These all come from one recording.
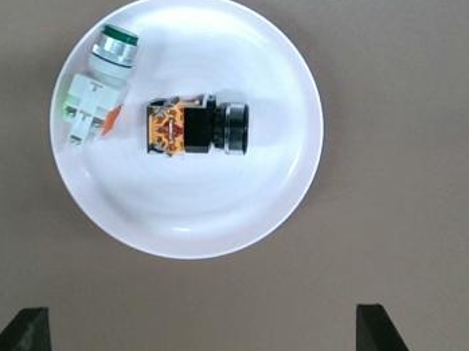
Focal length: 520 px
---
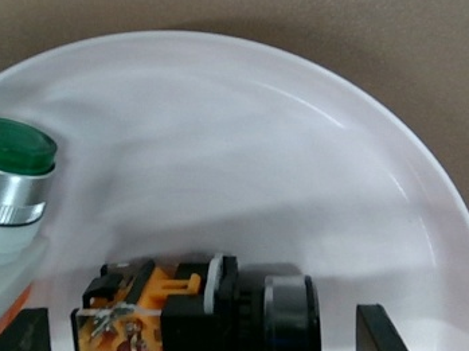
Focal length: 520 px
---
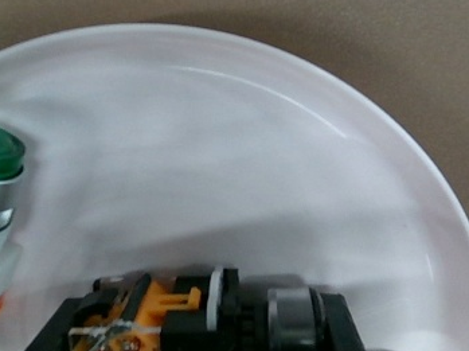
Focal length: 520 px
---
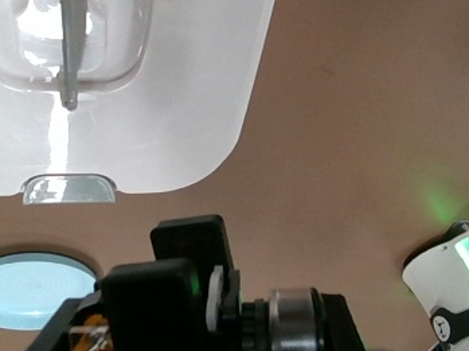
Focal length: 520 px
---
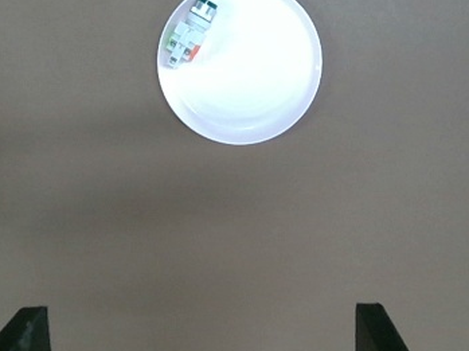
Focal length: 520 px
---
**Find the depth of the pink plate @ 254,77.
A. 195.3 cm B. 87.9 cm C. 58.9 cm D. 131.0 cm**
C

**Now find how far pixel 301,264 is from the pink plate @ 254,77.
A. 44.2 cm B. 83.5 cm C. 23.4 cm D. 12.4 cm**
C

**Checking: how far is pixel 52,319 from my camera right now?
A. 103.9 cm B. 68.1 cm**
B

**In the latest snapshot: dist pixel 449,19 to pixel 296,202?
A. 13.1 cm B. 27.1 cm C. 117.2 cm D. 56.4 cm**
B

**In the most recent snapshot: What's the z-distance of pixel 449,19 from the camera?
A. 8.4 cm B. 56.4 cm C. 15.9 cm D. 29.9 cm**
B

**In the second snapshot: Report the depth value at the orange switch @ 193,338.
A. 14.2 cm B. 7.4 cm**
A

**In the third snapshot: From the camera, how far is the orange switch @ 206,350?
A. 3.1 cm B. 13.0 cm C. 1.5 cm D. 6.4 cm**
B

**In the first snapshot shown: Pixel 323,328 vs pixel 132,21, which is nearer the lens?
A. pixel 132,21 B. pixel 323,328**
A

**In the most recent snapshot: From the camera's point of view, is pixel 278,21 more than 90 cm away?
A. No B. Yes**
A

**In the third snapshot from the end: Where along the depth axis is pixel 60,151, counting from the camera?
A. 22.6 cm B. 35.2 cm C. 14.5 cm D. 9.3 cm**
C

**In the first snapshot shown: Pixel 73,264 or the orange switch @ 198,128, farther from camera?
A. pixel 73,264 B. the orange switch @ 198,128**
A

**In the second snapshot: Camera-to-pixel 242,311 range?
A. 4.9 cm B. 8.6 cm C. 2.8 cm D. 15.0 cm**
D

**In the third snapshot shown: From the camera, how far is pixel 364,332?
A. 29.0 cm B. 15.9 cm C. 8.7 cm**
B

